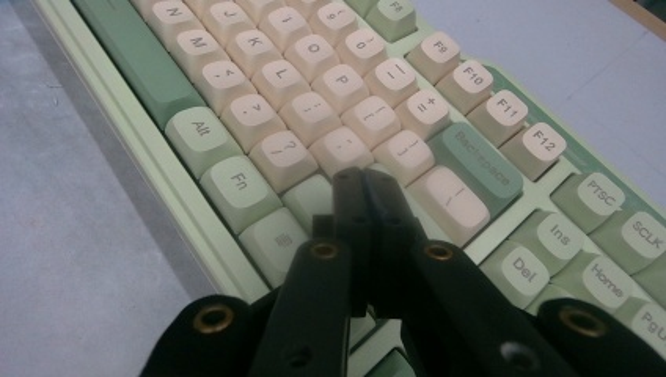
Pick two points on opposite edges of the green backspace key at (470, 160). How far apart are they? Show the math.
Real size ≈ 3.5 cm
Edges: (443, 131), (511, 203)
Size in the image = sqrt((511 - 443)^2 + (203 - 131)^2) = 99 px
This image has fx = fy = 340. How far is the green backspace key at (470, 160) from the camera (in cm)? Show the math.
Distance = focal length * real size / size in the image = 340 * 3.5 / 99 = 12.0 cm
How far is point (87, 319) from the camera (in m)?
0.105
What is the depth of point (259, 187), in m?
0.107
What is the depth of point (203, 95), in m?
0.124
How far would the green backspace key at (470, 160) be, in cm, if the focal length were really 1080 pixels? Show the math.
Distance = focal length * real size / size in the image = 1080 * 3.5 / 99 = 38.2 cm
